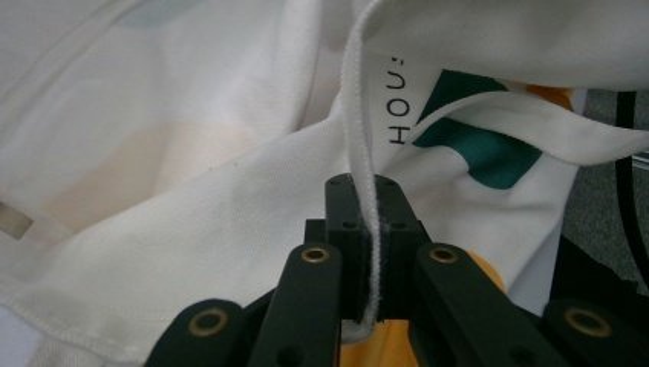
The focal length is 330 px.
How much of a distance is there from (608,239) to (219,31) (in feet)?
3.408

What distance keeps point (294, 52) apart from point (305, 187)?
7.6 cm

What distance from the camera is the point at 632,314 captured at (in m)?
0.257

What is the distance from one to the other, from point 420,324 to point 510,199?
12.3cm

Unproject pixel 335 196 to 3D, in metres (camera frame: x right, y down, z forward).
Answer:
(0.003, 0.004, 0.094)

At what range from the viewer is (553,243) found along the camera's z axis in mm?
179

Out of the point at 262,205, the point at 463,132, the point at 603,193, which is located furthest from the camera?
the point at 603,193

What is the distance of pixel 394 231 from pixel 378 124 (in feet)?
0.262

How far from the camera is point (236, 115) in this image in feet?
0.565

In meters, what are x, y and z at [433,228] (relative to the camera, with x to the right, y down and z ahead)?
(0.054, 0.022, 0.165)

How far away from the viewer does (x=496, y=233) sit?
16.4cm

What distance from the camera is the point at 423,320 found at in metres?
0.073

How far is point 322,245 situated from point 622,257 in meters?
1.054

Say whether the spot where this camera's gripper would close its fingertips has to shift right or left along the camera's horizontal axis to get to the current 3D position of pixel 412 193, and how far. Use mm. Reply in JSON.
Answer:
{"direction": "right", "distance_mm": 34}

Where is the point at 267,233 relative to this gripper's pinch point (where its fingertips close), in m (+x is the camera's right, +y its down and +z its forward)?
(-0.034, 0.013, 0.027)

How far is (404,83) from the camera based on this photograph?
146mm

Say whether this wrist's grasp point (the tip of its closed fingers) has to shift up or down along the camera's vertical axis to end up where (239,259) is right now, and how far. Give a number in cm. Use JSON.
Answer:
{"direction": "down", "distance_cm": 2.4}

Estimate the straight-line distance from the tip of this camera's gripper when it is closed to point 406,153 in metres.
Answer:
0.060

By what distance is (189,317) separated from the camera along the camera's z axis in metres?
0.058

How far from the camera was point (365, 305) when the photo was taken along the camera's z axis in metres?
0.082

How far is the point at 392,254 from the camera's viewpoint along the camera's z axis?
7.7 centimetres

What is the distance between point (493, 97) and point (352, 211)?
109mm

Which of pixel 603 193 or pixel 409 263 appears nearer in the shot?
pixel 409 263

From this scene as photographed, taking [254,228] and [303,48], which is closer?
[254,228]

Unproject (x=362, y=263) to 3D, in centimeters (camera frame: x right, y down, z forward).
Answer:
(0.9, 1.9, 8.0)

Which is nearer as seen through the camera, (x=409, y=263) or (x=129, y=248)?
(x=409, y=263)

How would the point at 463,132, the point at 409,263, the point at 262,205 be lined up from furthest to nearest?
the point at 463,132, the point at 262,205, the point at 409,263
